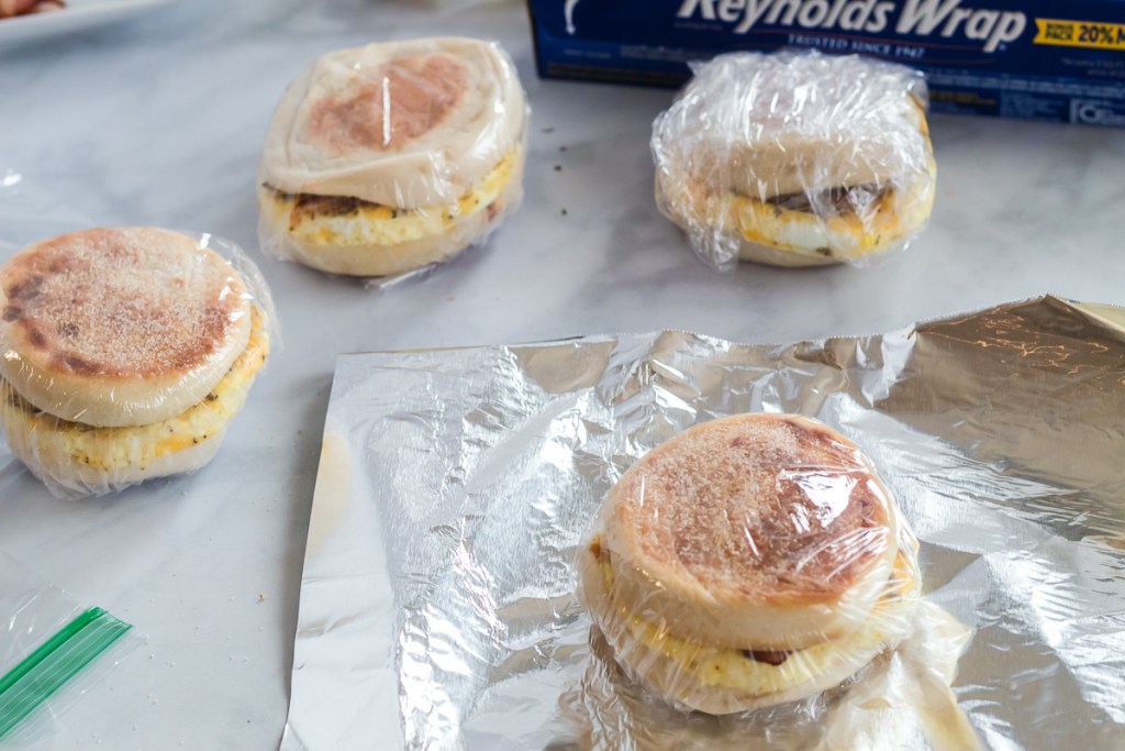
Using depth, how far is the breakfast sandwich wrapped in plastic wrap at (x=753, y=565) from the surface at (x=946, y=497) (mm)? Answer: 100
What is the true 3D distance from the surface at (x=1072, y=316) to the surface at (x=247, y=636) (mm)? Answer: 299
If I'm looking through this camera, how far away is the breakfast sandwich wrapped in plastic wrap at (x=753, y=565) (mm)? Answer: 462
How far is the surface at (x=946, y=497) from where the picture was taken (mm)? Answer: 531
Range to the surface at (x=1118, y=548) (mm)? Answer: 512
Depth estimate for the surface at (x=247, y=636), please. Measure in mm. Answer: 521
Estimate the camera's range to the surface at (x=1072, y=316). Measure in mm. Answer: 566
